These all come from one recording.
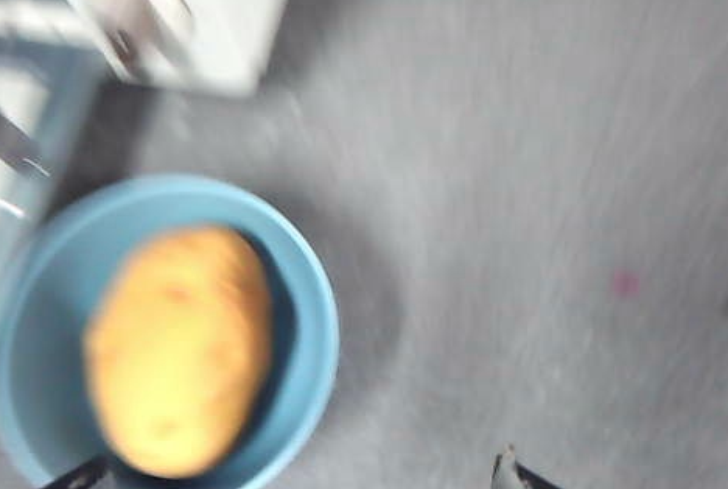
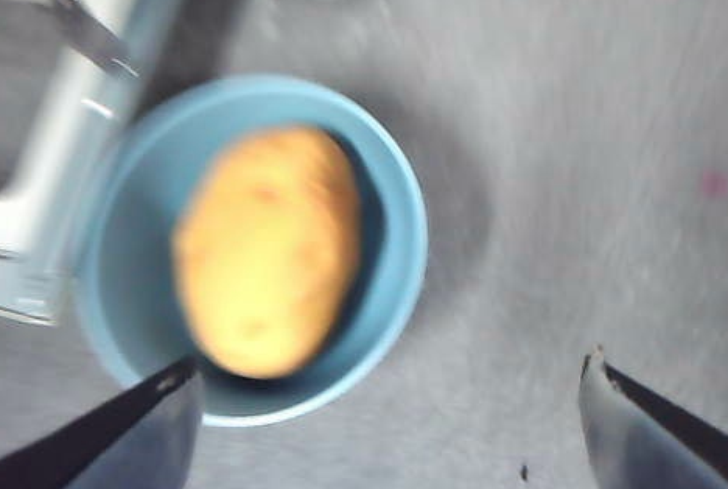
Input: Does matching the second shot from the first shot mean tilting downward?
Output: yes
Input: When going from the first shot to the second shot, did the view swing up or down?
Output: down
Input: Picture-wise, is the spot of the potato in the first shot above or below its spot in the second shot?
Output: below
